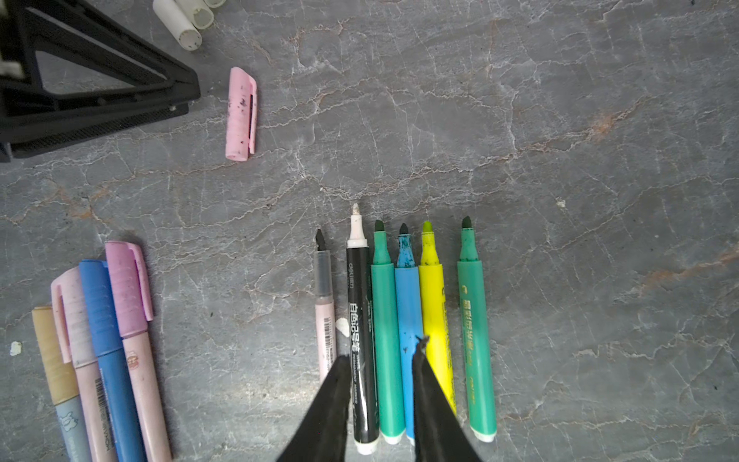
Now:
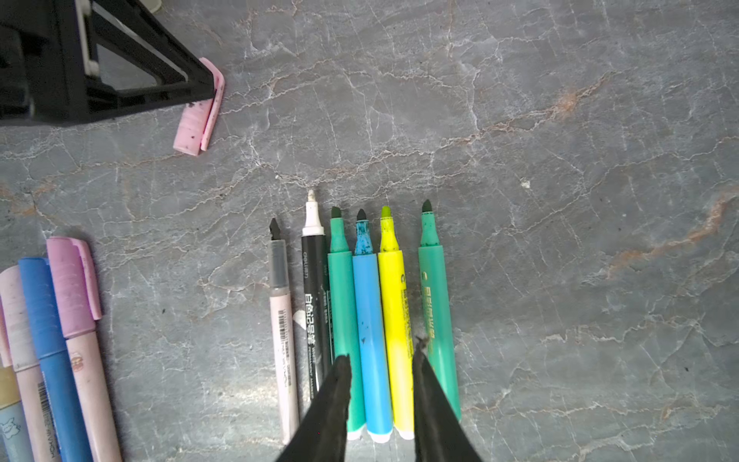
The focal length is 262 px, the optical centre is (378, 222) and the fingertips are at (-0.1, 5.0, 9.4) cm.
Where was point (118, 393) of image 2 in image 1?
[167, 391]
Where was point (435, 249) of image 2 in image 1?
[475, 264]
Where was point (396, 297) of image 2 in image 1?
[436, 309]
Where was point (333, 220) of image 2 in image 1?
[377, 233]
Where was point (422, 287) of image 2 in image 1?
[460, 300]
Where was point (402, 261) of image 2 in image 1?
[442, 274]
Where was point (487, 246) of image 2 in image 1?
[523, 262]
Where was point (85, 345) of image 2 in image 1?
[139, 345]
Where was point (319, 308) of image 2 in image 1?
[363, 318]
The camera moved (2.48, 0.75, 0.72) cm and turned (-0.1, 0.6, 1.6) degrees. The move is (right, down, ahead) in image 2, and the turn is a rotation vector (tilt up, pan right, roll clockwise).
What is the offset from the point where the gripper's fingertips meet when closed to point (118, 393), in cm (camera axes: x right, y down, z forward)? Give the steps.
Same point in image 1: (167, 391)
Lens distortion: small
Corrected for the turn = (167, 391) rotated by (0.1, -0.6, -1.6) degrees = (168, 398)
Parallax in x = 168 - 118 = 50 px
Pixels from centre = 168 - 378 = -210 px
Depth = (focal length · move right - pixels from centre · move ahead) / parallax = (262 · 2.48 - (-210) · 0.72) / 50 = (649.76 - (-151.2)) / 50 = 800.96 / 50 = 16.0 cm
Right of the camera ≈ -16.0 cm
Down from the camera ≈ 9.8 cm
Offset = (right, down, depth) - fingertips = (-16.0, 9.8, 16.0) - (-0.1, 5.0, 9.4) = (-15.9, 4.8, 6.6) cm
If I closed now, would that point be between the fingertips? no
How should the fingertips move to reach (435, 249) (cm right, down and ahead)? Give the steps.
Same point in image 1: (475, 264)
Lens distortion: small
Corrected for the turn = (475, 264) rotated by (0.1, -0.6, -1.6) degrees = (473, 261)
Parallax in x = 473 - 435 = 38 px
Pixels from centre = 473 - 378 = 95 px
Depth = (focal length · move right - pixels from centre · move ahead) / parallax = (262 · 2.48 - 95 · 0.72) / 38 = (649.76 - 68.4) / 38 = 581.36 / 38 = 15.3 cm
Right of the camera = (x - centre x) · depth / focal length = (435 - 378) · 15.3 / 262 = 3.3 cm
Down from the camera = (y - centre y) · depth / focal length = (249 - 222) · 15.3 / 262 = 1.6 cm
Offset = (right, down, depth) - fingertips = (3.3, 1.6, 15.3) - (-0.1, 5.0, 9.4) = (3.4, -3.4, 5.9) cm
If I closed now, would that point be between the fingertips? no
